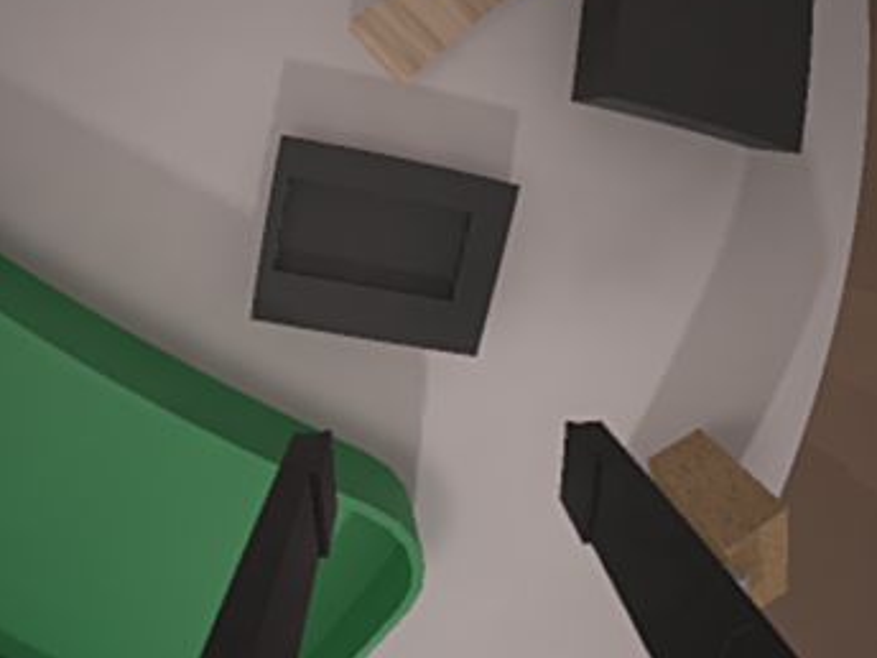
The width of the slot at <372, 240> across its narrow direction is 3.4 centimeters.
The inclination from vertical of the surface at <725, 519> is 0°.
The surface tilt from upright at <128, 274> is 90°.
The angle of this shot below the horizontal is 68°.
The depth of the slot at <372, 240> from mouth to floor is 0.4 centimeters.
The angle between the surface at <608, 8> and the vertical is 2°.
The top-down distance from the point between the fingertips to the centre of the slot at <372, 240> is 3.7 centimeters.
